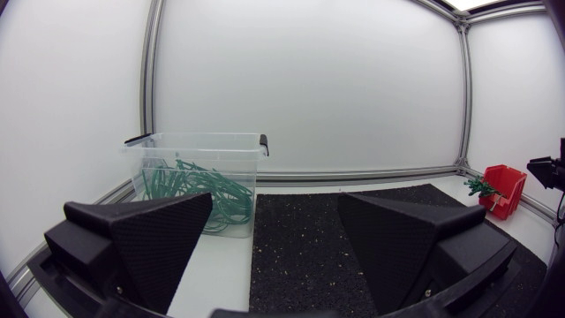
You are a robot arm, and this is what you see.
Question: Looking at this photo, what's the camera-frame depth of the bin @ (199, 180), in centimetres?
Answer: The camera is separated from the bin @ (199, 180) by 31.2 cm.

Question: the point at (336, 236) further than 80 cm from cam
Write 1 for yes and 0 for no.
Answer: 0

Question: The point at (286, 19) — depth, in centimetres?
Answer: The z-distance from the camera to the point at (286, 19) is 55.4 cm.

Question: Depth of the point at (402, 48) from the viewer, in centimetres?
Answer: The point at (402, 48) has a depth from the camera of 58.3 cm.

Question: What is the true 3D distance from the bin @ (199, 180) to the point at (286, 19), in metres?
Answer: In the real scene, the bin @ (199, 180) and the point at (286, 19) are separated by 0.544 m, point to point.

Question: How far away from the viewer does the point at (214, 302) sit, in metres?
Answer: In this image, the depth of the point at (214, 302) is roughly 0.192 m.

